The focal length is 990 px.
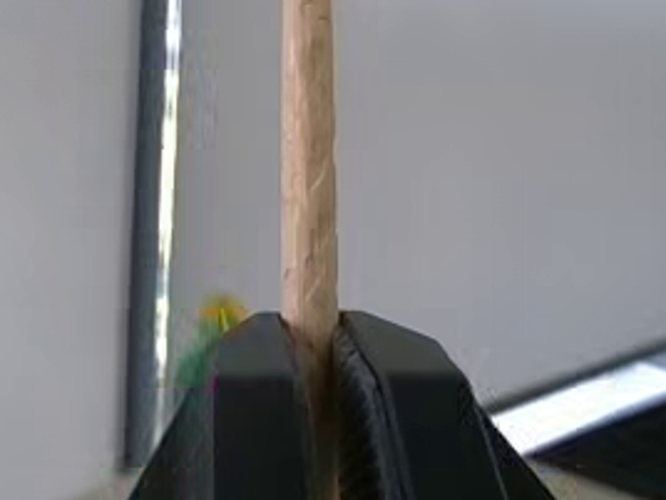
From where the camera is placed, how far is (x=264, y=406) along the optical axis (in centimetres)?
7.4

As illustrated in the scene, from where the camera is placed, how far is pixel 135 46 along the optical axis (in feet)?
2.912

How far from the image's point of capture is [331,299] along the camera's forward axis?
0.098 m

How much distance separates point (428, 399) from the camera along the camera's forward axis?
3.07 inches

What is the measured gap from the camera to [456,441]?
2.90 inches

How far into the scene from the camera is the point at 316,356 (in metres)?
0.095

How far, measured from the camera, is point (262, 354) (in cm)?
8.2

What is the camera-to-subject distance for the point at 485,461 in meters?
0.072
